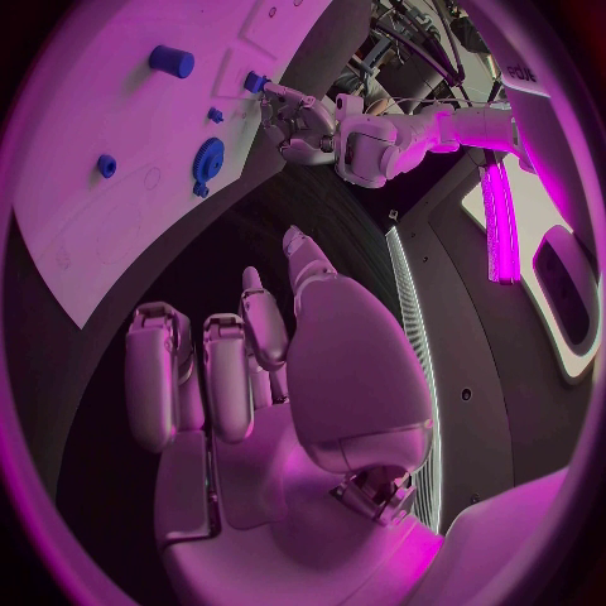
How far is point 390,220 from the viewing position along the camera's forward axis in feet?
8.407

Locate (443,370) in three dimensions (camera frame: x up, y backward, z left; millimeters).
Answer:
(-440, -1042, -1180)

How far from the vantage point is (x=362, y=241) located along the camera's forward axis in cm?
173.7

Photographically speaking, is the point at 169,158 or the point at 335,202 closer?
the point at 169,158

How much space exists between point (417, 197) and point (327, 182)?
1.612 meters

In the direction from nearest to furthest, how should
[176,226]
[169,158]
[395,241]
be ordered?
[169,158] → [176,226] → [395,241]

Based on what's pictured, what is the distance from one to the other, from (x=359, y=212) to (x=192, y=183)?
2435mm

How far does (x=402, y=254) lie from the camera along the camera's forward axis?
6.916ft

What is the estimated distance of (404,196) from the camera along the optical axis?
225.8 cm

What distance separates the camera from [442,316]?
1244mm

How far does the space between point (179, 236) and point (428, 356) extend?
1739 millimetres

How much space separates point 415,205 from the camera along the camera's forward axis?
222.2cm

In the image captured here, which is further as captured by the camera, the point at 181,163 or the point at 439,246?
the point at 439,246

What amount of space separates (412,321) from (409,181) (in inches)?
73.98

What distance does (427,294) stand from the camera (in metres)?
1.492

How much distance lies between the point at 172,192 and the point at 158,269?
0.469ft

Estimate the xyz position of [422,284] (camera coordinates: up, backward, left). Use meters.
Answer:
(0.163, -1.600, -1.381)

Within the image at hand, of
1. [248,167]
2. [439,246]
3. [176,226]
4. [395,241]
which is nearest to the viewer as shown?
[176,226]

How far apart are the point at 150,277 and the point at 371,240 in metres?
2.215

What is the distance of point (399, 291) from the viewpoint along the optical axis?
188.4 centimetres

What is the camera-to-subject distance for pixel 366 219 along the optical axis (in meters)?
2.346

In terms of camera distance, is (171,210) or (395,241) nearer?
(171,210)

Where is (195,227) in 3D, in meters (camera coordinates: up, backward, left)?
(0.135, -0.327, 0.232)
